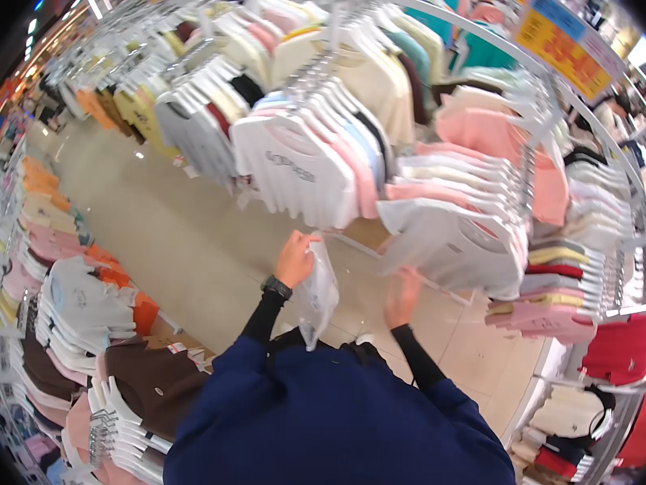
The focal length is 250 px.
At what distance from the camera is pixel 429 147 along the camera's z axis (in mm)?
633

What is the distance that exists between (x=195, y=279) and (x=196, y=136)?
4.628ft

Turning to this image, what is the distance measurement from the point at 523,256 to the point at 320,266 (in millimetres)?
572

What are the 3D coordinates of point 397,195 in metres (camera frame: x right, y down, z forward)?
(0.203, -0.129, 0.646)

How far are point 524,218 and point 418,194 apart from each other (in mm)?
351

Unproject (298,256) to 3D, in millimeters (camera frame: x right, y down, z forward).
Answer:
(-51, 28, 521)

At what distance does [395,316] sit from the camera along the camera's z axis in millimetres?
518

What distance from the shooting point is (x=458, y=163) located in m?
0.56

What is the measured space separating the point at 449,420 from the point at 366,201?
23.96 inches

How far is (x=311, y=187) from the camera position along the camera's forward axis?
81.4 centimetres

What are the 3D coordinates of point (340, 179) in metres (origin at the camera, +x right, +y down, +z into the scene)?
(0.045, -0.167, 0.638)

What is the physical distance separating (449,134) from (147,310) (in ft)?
5.90

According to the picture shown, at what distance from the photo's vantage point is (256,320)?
0.47 metres

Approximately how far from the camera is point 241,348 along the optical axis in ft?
1.46

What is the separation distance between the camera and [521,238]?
516 mm

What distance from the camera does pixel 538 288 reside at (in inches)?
21.67

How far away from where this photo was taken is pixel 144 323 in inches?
46.61

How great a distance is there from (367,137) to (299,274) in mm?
407
